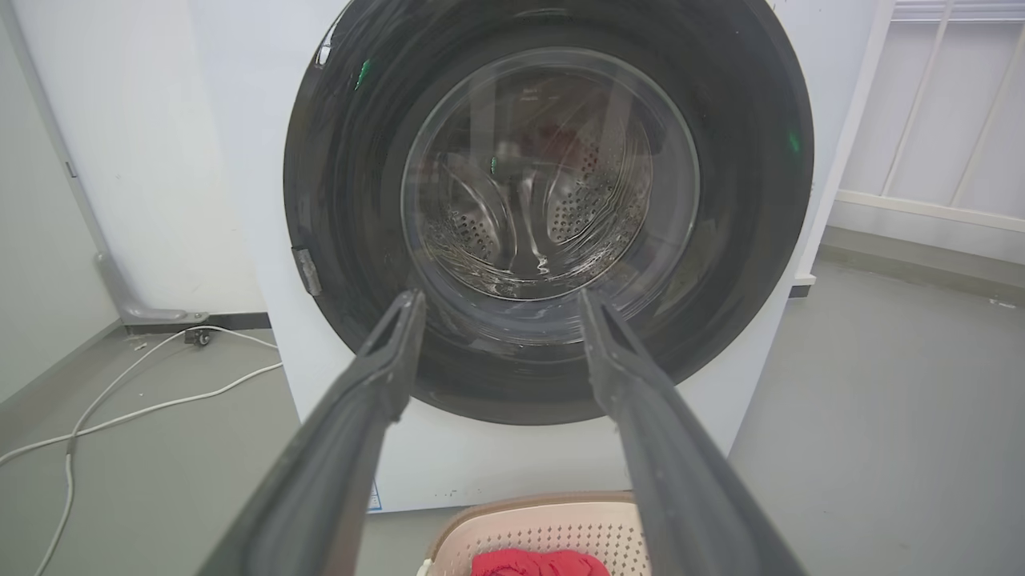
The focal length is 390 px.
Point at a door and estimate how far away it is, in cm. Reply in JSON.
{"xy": [344, 200], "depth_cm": 34.8}
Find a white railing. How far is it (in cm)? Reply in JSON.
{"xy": [934, 206], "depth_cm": 134.6}
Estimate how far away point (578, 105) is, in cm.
37.5
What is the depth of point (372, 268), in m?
0.385
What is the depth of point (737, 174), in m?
0.370
